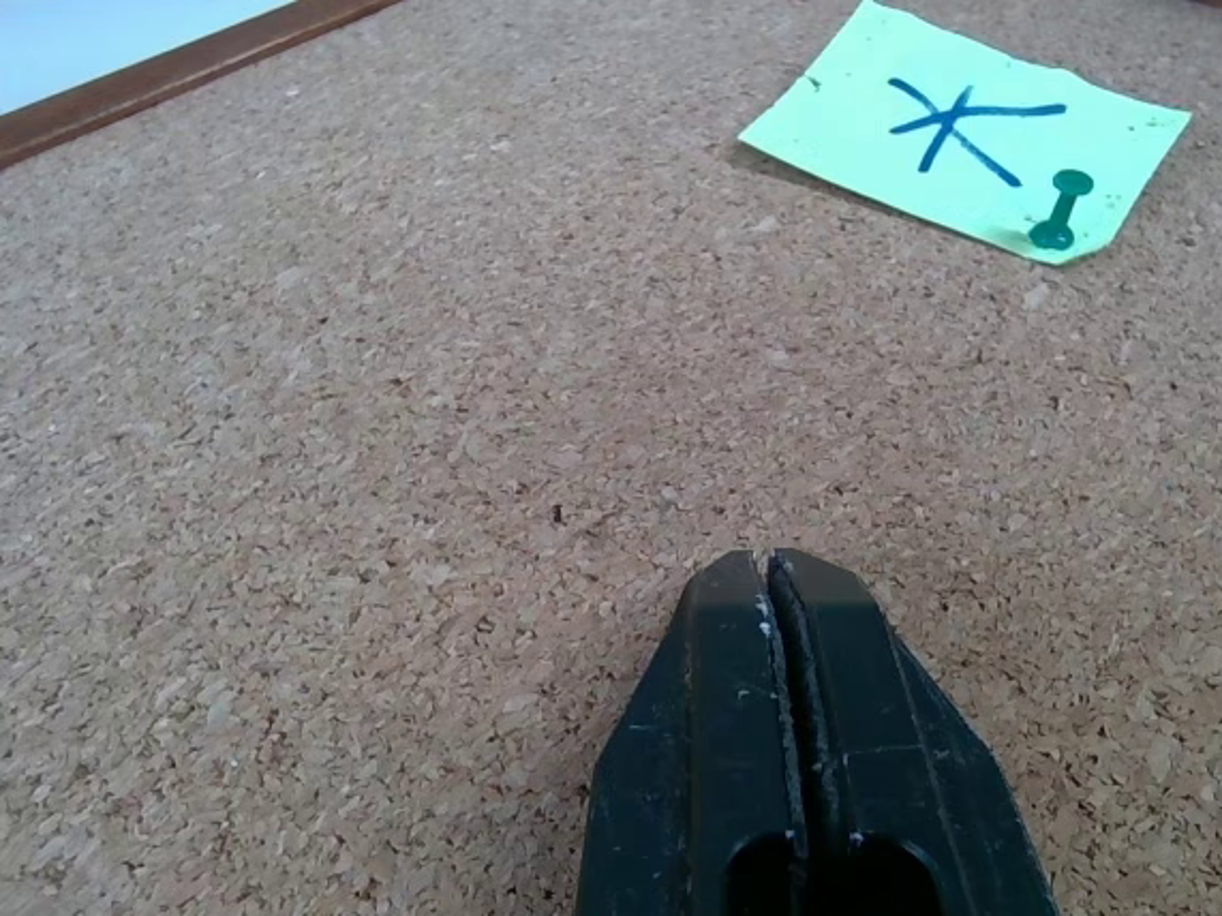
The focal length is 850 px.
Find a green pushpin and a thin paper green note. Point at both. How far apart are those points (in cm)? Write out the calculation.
Green pushpin: at (1054, 234), depth ≈ 15.4 cm
Thin paper green note: at (949, 129), depth ≈ 17.5 cm
Gap in the image plane ≈ 3.2 cm
Depth gap = 17.5 - 15.4 = 2.1 cm
Distance = sqrt(gap in the image plane^2 + depth gap^2) = sqrt(3.2^2 + 2.1^2) = 3.8 cm
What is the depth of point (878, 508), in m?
0.12
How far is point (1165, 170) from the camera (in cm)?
16.9
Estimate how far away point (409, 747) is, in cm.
9.9
